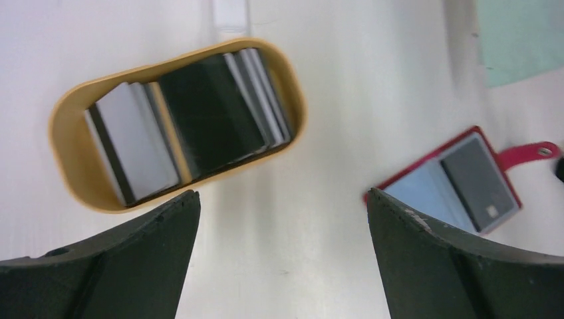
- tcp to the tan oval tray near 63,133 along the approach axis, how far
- About 7.3 centimetres, forward only.
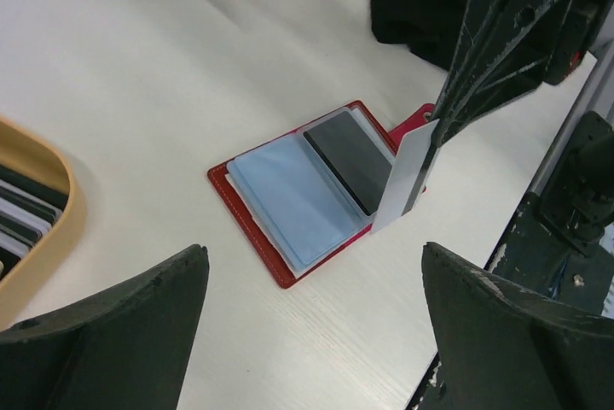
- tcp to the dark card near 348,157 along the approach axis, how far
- About 14.4 centimetres, forward only.
